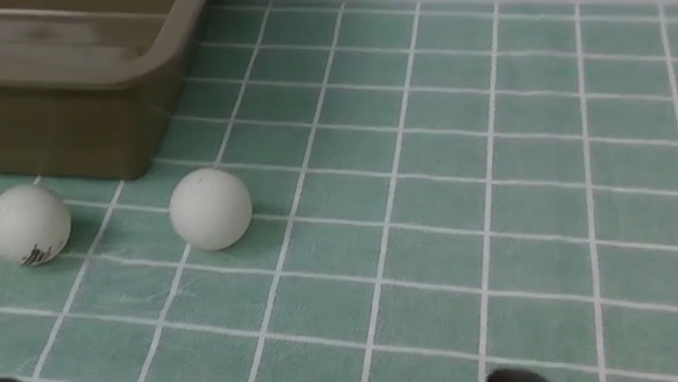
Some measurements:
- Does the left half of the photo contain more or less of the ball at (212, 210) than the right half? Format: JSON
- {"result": "more"}
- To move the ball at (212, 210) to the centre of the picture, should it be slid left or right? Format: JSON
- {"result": "right"}
